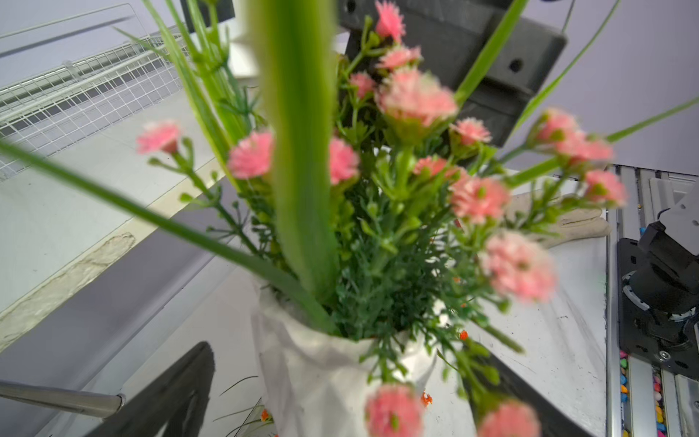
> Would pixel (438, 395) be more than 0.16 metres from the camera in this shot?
Yep
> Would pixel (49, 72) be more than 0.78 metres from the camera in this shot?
Nope
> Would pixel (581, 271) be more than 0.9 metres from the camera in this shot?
Nope
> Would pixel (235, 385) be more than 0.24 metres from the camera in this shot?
Yep
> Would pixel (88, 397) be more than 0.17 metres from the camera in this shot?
Yep
